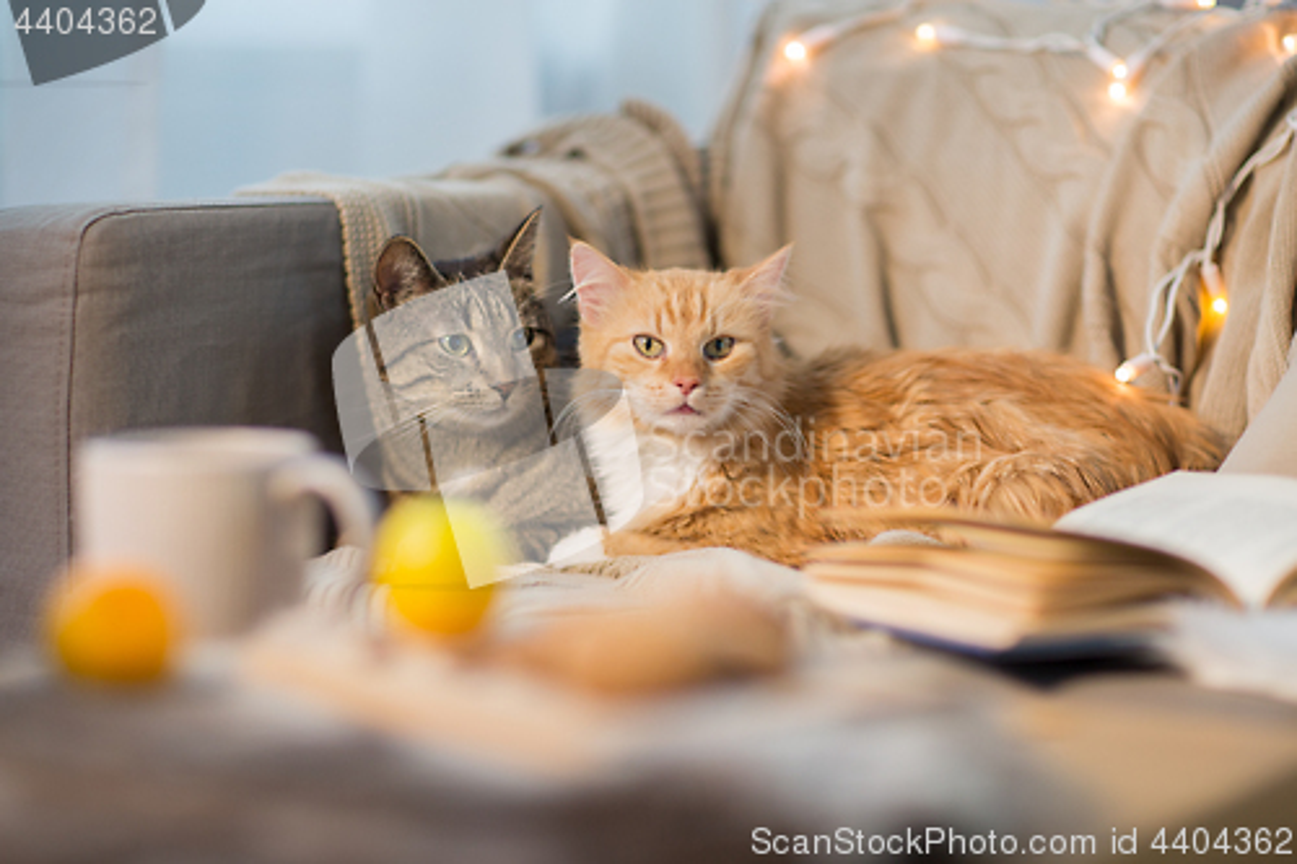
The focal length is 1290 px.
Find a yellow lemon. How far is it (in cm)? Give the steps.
Position in the image: (439, 561)
Endpoints: (431, 496), (444, 634)
Span in pixels = √((444 − 431)² + (634 − 496)²) = 139 px
True span ≈ 5.7 cm
Distance = focal length × true span ÷ span in pixels = 1290 × 5.7 ÷ 139 = 52.9 cm
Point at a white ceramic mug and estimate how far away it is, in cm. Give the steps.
Position in the image: (214, 515)
Endpoints: (73, 504), (372, 528)
Span in pixels = √((372 − 73)² + (528 − 504)²) = 300 px
True span ≈ 11.2 cm
Distance = focal length × true span ÷ span in pixels = 1290 × 11.2 ÷ 300 = 48.2 cm
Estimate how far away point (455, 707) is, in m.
0.411
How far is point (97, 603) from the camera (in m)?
0.430
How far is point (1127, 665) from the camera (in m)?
0.564
